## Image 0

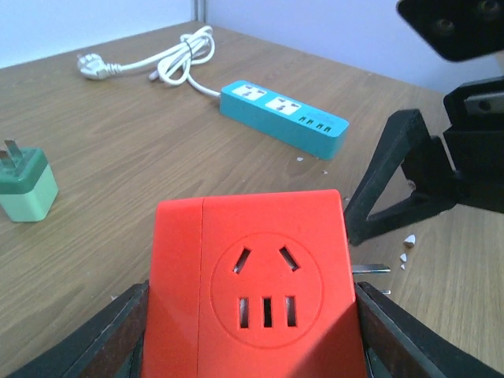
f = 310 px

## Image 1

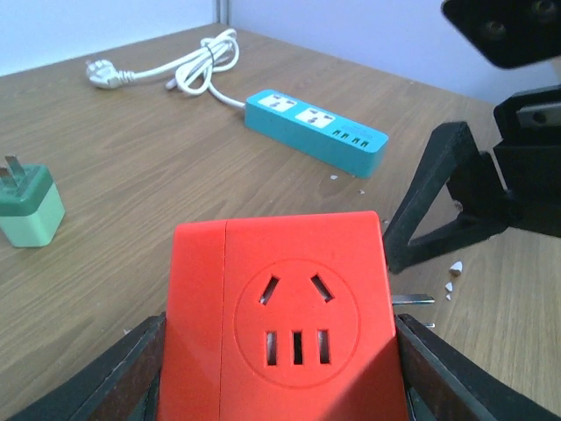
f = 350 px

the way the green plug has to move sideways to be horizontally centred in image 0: right.
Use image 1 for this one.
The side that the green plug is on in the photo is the left.
